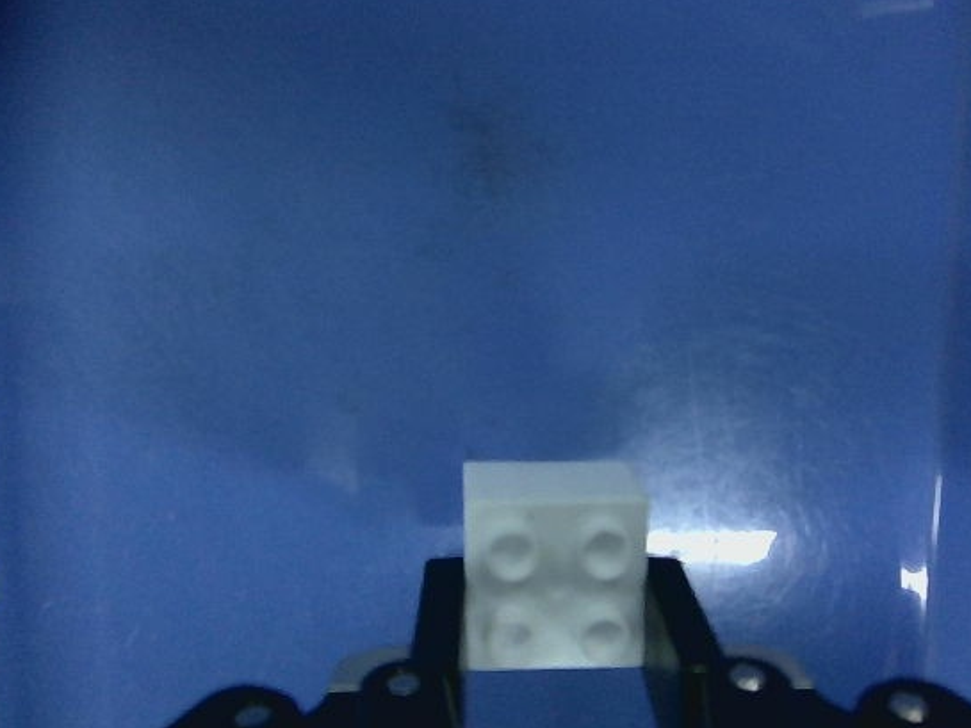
<question>In the wrist-mounted camera's frame, is an up or a down shift needed to point at the block at pixel (553,529)?</question>
<answer>It has to go up to point at the block at pixel (553,529).</answer>
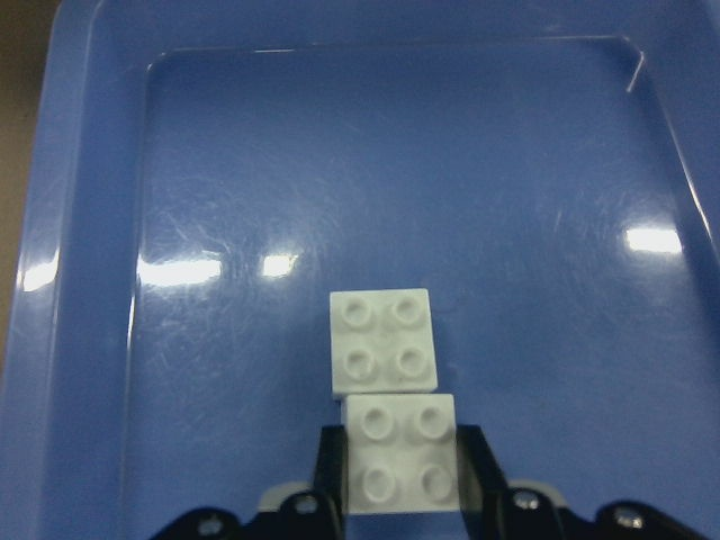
<question>In the wrist-mounted camera's frame, is an up or a down shift needed to point at the block at pixel (380,329)?</question>
<answer>It has to go up to point at the block at pixel (380,329).</answer>
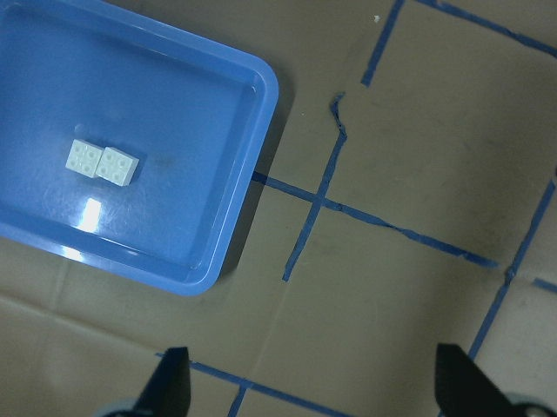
<question>In the wrist-mounted camera's frame, is an up or a down shift needed to point at the block at pixel (83,156)?</question>
<answer>It has to go up to point at the block at pixel (83,156).</answer>
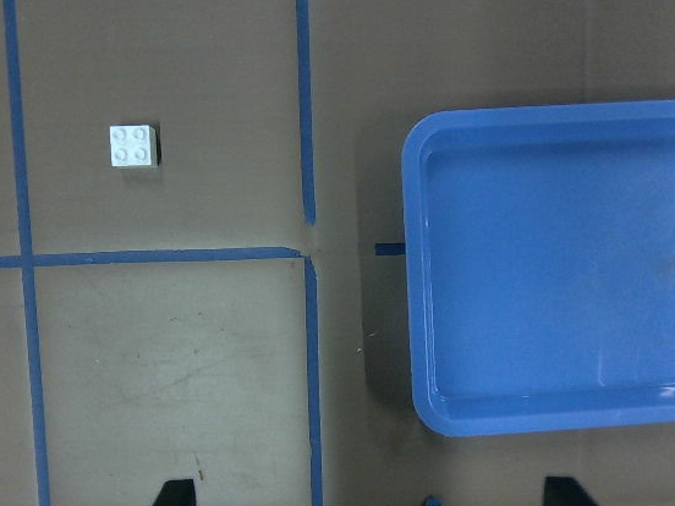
<question>In the wrist-mounted camera's frame, is an up or a down shift needed to point at the tray at pixel (560,223)?</question>
<answer>It has to go up to point at the tray at pixel (560,223).</answer>
